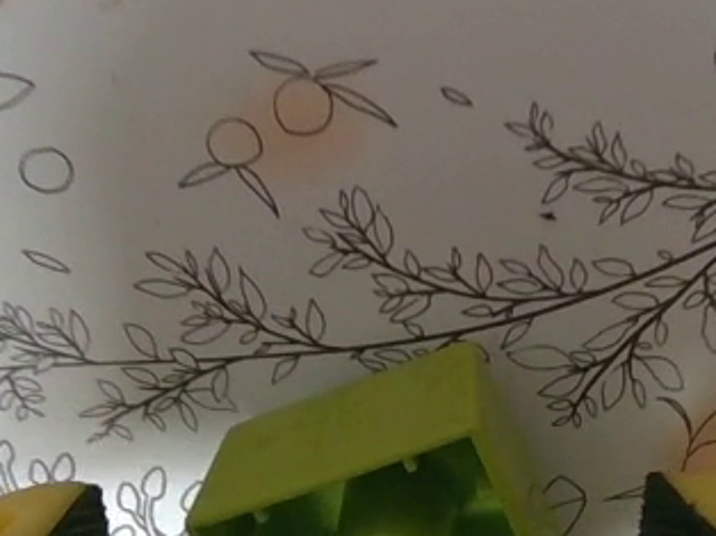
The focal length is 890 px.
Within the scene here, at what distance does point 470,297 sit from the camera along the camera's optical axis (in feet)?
0.34

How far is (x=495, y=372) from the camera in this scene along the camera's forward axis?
0.11 meters

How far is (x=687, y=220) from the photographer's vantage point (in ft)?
0.32

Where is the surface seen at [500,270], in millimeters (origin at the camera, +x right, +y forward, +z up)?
(16, 103, 0)

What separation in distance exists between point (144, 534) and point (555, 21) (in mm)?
83

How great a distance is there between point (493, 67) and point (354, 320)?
0.111ft

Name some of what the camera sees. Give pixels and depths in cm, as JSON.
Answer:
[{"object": "small lime-green studded plastic brick", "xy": [363, 475], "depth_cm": 9.7}]

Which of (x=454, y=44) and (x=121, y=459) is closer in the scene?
(x=454, y=44)

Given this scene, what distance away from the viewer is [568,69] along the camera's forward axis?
0.309 ft

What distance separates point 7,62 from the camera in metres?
0.10

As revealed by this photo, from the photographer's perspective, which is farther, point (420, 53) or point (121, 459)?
point (121, 459)

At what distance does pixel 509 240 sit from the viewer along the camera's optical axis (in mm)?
101

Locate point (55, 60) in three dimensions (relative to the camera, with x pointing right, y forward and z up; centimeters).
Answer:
(-3.4, 10.0, 2.4)

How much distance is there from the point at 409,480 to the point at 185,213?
0.129 ft

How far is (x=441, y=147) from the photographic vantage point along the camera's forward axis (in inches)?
3.88

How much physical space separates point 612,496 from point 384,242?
0.04m

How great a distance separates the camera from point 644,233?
0.10 metres
